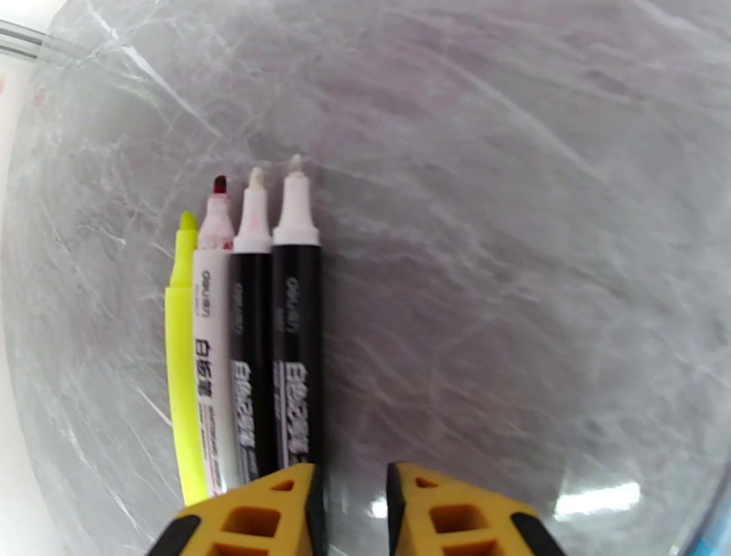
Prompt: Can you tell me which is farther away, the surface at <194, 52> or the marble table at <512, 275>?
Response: surface at <194, 52>

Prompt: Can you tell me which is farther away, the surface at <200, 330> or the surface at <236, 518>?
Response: surface at <200, 330>

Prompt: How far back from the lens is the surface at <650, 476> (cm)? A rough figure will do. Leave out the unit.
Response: 8

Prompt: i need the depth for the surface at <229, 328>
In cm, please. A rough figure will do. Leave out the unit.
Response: 11

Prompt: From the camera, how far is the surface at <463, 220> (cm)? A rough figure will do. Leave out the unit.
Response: 10

